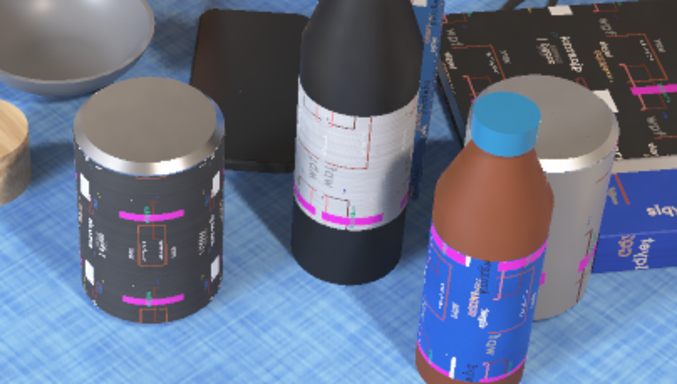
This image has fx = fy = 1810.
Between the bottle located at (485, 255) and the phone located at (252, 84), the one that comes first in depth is the bottle.
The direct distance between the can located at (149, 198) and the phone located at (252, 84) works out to 21.6 cm.
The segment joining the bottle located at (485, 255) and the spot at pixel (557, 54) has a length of 28.2 cm.
